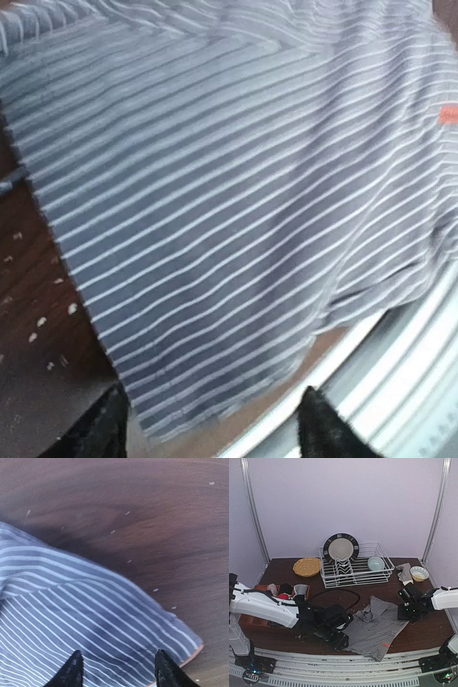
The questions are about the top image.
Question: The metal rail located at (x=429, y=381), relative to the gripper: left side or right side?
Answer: right

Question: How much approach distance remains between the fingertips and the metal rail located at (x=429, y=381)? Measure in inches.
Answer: 1.7

